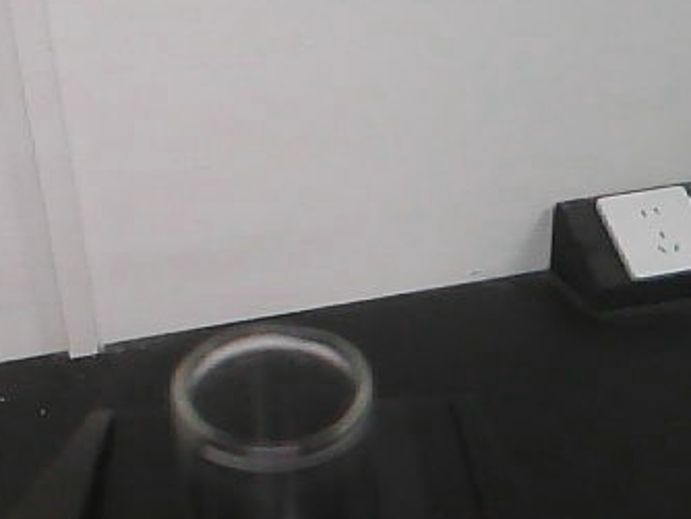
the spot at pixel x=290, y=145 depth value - 33 inches
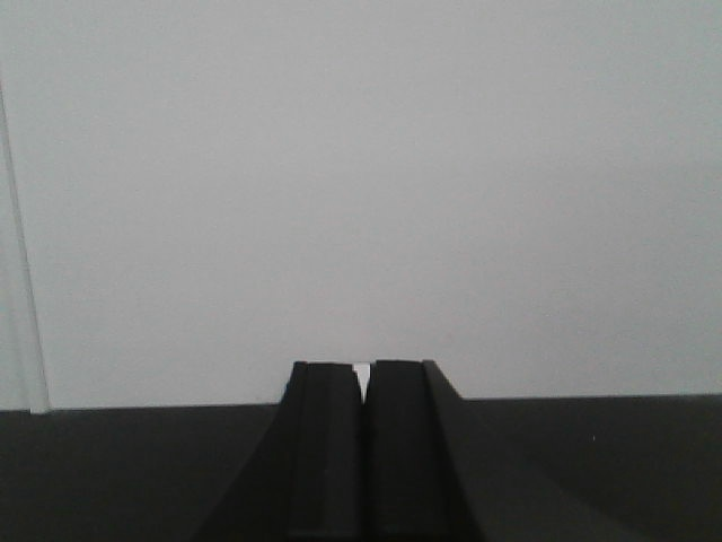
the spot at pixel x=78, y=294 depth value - 34 inches
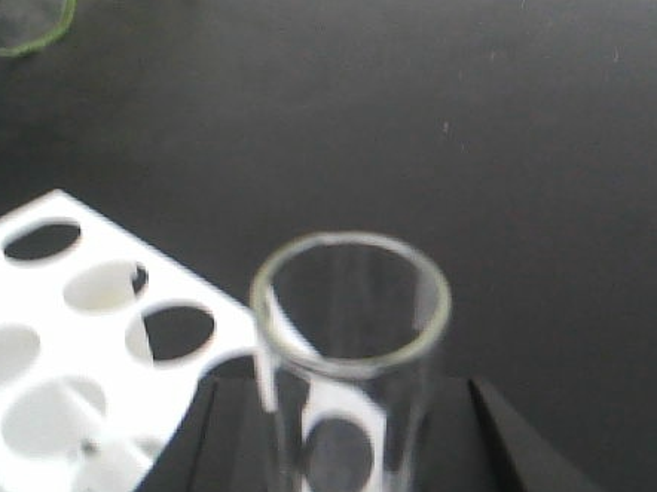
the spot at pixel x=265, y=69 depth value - 20 inches
